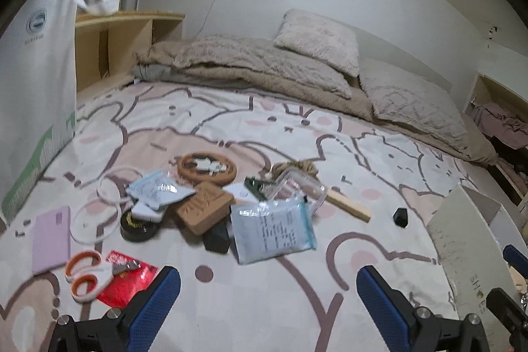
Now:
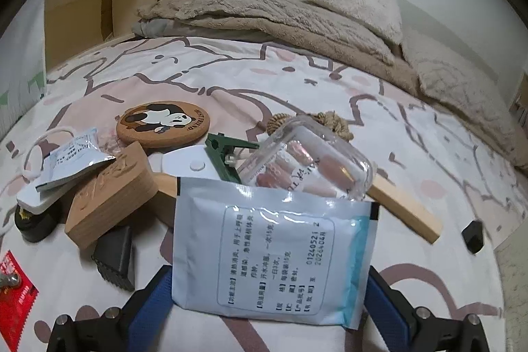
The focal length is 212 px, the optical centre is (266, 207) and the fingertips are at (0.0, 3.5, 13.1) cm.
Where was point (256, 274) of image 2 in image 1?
[272, 234]
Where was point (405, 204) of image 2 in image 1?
[349, 204]
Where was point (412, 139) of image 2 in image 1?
[359, 164]
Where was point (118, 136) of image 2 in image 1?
[183, 177]
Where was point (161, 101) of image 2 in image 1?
[198, 152]
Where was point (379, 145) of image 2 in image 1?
[335, 173]
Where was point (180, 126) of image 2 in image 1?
[223, 171]
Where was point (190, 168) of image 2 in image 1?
[240, 195]
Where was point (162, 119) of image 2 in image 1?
[209, 166]
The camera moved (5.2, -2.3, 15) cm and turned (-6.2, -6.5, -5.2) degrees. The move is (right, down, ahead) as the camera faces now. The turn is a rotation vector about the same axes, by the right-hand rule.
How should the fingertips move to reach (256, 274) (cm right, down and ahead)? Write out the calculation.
Same point in image 1: (272, 234)
Lens distortion: small
Without the rotation = (272, 234) rotated by (6.2, 6.5, 5.2) degrees = (295, 213)
Disparity in y = 213 − 274 = -61 px
Pixels from centre = 213 − 207 = 6 px
Depth = (focal length × move down − pixels from centre × move ahead) ÷ disparity = (212 × (-2.3) − 6 × 15) ÷ (-61) = (-487.6 − 90) ÷ (-61) = -577.6 ÷ (-61) = 9.5 cm
Right of the camera = (x − centre x) × depth ÷ focal length = (256 − 266) × 9.5 ÷ 212 = -0.4 cm
Down from the camera = (y − centre y) × depth ÷ focal length = (274 − 207) × 9.5 ÷ 212 = 3.0 cm
From the fingertips = (right, down, depth) − fingertips = (-0.4, 3.0, 9.5) − (0.0, 3.5, 13.1) = (-0.4, -0.5, -3.6) cm
Is that point where the fingertips would close? maybe
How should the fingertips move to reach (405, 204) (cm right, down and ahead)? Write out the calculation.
Same point in image 1: (349, 204)
Lens distortion: too large to triangulate
Depth by eye ≈ 14.2 cm
Right of the camera ≈ 11.0 cm
Down from the camera ≈ -0.3 cm
From the fingertips = (right, down, depth) − fingertips = (11.0, -0.3, 14.2) − (0.0, 3.5, 13.1) = (11.0, -3.8, 1.1) cm
Is that point where the fingertips would close? no
